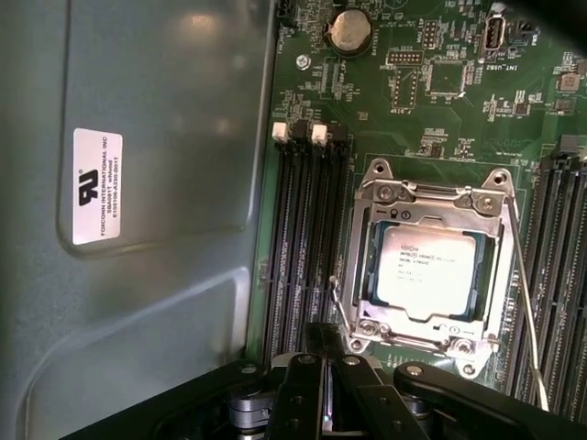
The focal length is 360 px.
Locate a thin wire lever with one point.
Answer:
(529, 314)

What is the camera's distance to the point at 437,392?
3.83 inches

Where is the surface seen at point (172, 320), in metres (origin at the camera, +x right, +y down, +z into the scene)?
(-0.049, 0.039, 0.147)

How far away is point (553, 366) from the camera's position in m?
0.166

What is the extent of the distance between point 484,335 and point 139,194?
6.55 inches

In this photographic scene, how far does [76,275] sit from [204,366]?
10.5 centimetres

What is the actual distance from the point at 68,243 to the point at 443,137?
162mm

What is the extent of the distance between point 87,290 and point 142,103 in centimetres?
5.8

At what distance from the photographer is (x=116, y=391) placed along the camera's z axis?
0.120 m

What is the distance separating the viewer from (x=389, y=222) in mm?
178

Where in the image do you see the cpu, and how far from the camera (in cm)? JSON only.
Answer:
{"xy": [430, 271], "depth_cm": 17.4}

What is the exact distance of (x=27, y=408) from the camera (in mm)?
88

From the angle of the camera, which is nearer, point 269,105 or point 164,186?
point 164,186

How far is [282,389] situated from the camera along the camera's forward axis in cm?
9.3

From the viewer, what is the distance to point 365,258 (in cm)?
18.6

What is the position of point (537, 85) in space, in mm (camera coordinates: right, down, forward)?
(111, -63, 163)

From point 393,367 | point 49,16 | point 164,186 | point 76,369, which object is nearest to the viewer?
point 49,16

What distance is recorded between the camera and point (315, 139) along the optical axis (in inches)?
6.90

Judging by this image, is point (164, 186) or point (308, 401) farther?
point (164, 186)
